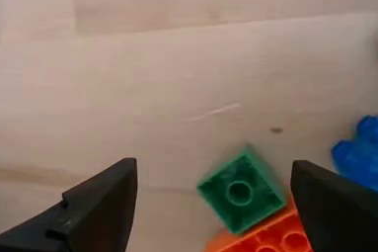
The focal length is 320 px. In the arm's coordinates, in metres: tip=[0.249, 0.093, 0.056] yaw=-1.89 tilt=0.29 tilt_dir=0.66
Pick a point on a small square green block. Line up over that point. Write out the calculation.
Small square green block: at (239, 192)
Spot straight below the gripper: (233, 133)
Gap right in the picture ≈ 0.005 m
Gap up in the picture ≈ -0.026 m
Picture right, in the arm's axes = (cos(yaw), sin(yaw)) = (cos(-1.89), sin(-1.89)) = (-0.314, -0.949)
Picture up, in the arm's axes = (-sin(yaw), cos(yaw)) = (0.949, -0.314)
Move = gap right * picture right + gap up * picture up = 0.005 * (-0.314, -0.949) + (-0.026) * (0.949, -0.314) = (-0.026, 0.003) m
Goal = tip + move = (0.249, 0.093) + (-0.026, 0.003) = (0.223, 0.096) m
Length of the move = sqrt((-0.026)^2 + 0.003^2) = 0.026 m
Lined up already (within 0.02 m)? 0.026 >= 0.02, so no
